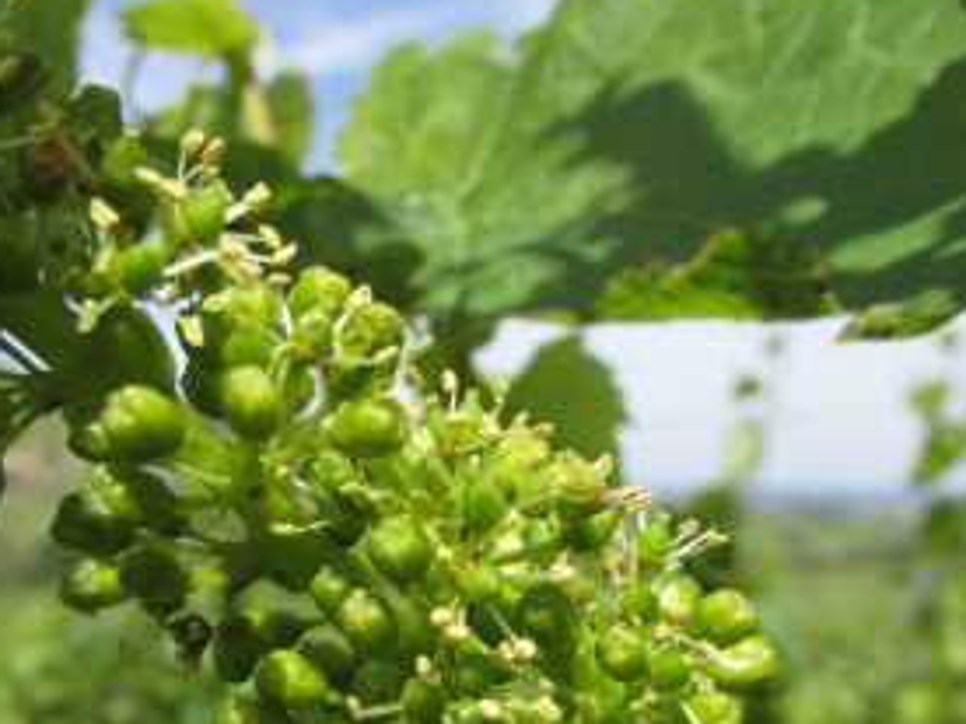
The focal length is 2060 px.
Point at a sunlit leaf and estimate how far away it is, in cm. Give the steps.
Position in the image: (194, 22)
Edges: (120, 15), (257, 29)
Apparent size = √((257 − 120)² + (29 − 15)²) = 138 px
True size ≈ 2.5 cm
Depth = focal length × true size ÷ apparent size = 2060 × 2.5 ÷ 138 = 37.3 cm
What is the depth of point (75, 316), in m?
0.242
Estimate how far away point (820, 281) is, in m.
0.281
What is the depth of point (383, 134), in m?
0.370
